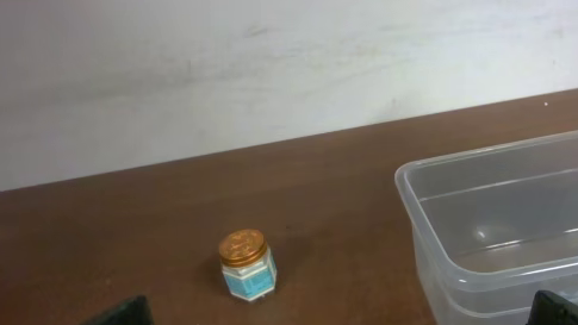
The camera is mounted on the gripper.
1. open gripper how much for the jar at (x=249, y=270), in mm? No need to be exact. Say it as you would aloud.
forty-two millimetres
2. What size is the jar at (x=249, y=270) along its longest edge, in mm? No need to be exact. Say it as you would aloud.
sixty millimetres
